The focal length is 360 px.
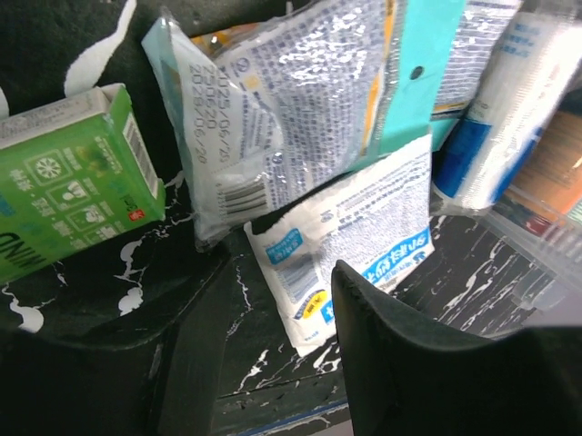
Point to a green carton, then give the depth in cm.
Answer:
(63, 195), 7.8 cm

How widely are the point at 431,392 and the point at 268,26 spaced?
3.34 inches

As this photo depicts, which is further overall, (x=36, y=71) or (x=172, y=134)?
(x=172, y=134)

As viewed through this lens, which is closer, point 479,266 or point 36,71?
point 36,71

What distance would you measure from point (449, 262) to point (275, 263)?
192 mm

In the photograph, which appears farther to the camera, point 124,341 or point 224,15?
point 224,15

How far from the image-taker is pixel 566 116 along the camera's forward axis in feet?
0.582

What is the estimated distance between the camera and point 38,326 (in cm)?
12.5

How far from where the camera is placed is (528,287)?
16.49 inches

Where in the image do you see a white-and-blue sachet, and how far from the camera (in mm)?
(364, 235), 162 mm

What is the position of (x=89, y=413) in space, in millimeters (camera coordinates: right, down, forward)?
(-27, 27, 49)

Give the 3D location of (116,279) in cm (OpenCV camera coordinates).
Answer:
(-6.1, 2.1, 12.9)

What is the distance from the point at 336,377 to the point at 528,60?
0.275 meters

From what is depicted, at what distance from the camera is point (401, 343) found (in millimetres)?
62

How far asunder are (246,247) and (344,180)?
0.050 metres

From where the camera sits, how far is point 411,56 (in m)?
0.107

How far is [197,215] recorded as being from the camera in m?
0.116

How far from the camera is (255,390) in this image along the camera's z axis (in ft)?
0.818

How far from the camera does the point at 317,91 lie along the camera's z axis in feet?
0.317
